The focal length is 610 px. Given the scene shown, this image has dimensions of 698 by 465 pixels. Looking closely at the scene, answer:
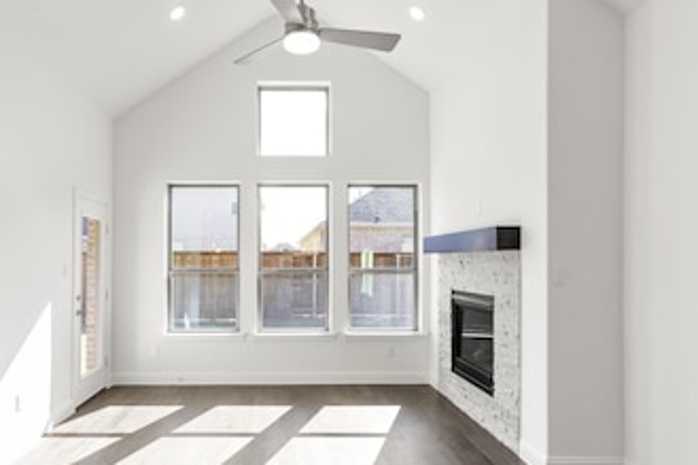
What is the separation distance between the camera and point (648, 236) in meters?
3.70

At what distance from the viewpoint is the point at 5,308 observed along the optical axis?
12.2 feet

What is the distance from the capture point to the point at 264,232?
6.56 meters

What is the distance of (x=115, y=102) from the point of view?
19.4 feet

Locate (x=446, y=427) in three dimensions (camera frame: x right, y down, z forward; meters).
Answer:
(0.75, 1.57, 4.93)

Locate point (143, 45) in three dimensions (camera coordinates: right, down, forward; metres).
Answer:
(-1.80, -1.61, 5.19)

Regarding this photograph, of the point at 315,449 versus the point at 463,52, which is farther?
the point at 463,52

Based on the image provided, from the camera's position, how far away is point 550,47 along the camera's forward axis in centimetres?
393

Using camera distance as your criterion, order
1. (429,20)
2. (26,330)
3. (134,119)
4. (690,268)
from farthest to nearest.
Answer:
(134,119)
(429,20)
(26,330)
(690,268)

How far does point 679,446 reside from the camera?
3391 millimetres

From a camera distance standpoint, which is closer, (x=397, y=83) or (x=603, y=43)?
(x=603, y=43)

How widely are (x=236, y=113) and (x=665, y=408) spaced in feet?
15.5

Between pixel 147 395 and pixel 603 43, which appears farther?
pixel 147 395

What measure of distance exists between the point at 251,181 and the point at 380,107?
62.9 inches

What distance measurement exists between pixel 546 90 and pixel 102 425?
4.04 m

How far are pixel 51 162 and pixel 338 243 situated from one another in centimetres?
306

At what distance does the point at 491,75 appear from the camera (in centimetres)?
489

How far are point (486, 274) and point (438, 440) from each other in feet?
4.39

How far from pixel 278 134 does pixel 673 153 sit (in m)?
4.06

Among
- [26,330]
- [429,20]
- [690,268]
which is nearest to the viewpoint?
[690,268]

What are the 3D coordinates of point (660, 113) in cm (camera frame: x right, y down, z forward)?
(170, -65, 364)

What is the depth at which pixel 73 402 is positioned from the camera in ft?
16.3

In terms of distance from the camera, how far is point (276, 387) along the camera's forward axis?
6230 millimetres
